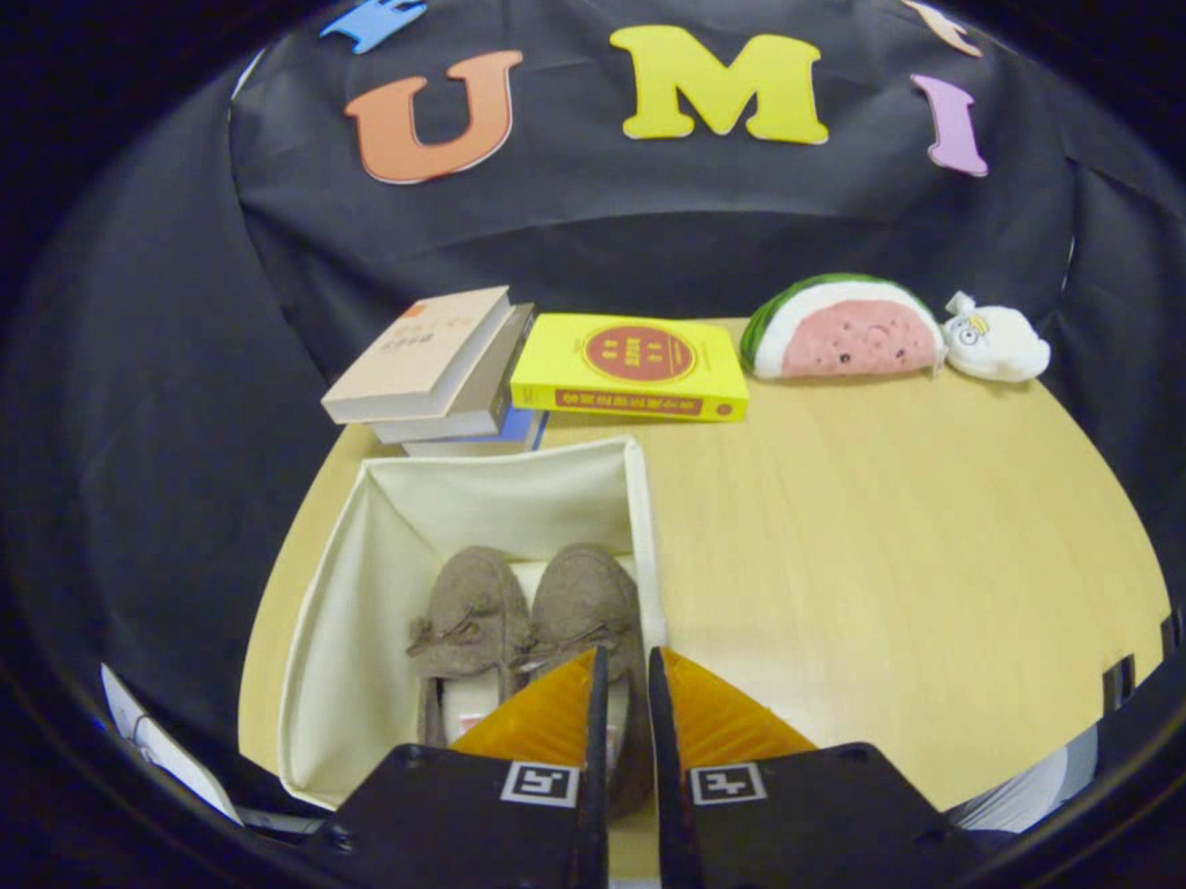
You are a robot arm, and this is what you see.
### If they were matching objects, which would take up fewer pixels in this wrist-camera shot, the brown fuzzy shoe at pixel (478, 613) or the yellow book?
the yellow book

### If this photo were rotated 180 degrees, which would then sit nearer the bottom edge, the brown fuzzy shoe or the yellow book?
the yellow book

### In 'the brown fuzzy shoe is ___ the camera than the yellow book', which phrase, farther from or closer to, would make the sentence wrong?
farther from

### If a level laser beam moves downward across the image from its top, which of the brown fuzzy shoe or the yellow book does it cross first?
the yellow book

